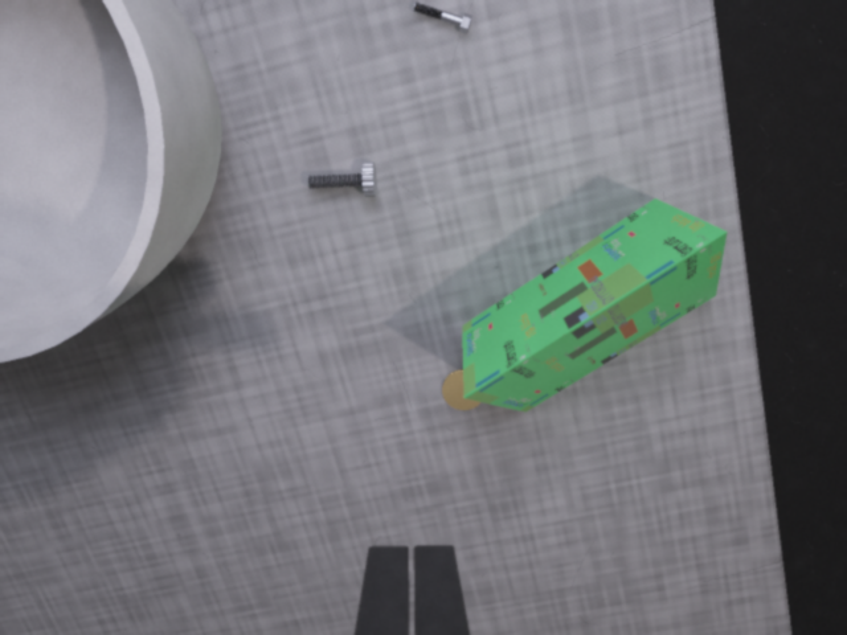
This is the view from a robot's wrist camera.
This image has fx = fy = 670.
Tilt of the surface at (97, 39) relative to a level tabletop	0 degrees
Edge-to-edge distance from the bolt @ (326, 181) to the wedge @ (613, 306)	69 millimeters
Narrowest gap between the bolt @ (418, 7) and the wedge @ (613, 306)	99 millimeters
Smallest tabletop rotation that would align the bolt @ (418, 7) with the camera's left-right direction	17 degrees
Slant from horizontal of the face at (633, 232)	90 degrees
